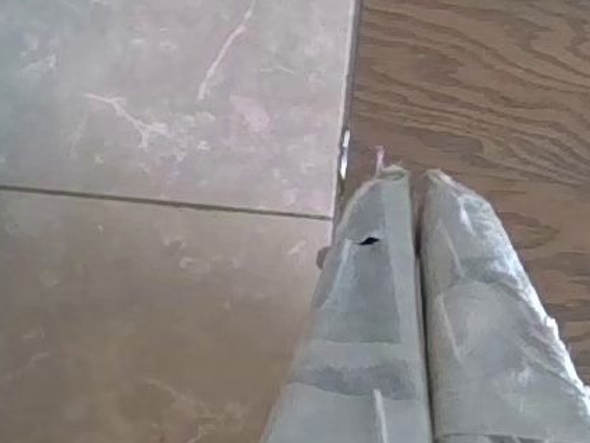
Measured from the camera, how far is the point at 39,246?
61.6 centimetres

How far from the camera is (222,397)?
597 millimetres

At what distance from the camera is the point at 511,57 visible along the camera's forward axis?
2.049 ft

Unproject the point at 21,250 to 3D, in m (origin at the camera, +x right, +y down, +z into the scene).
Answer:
(-0.185, 0.020, 0.616)

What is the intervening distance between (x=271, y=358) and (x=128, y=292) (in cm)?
10.7

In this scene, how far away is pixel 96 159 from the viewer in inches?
24.59

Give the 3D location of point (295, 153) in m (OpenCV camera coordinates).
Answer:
(0.003, -0.047, 0.622)

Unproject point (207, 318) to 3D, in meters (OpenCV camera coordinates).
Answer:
(-0.057, 0.066, 0.606)

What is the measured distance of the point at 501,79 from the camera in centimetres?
62.3

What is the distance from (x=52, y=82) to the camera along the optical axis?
63.4 cm

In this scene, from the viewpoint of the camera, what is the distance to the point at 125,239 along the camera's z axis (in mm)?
615

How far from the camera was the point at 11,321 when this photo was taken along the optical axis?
609 millimetres

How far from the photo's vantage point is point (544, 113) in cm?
61.8

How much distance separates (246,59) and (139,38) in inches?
3.04

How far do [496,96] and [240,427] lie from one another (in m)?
0.288
